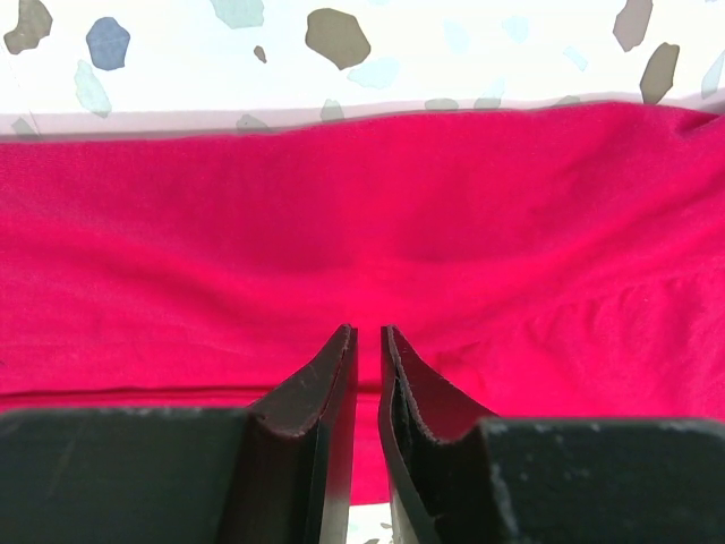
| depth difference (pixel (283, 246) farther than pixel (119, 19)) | 4.5 cm |
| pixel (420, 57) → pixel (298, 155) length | 5.3 cm |
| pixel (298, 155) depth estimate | 16.0 cm |
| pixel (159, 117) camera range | 15.0 cm |
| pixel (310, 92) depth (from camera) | 15.0 cm |
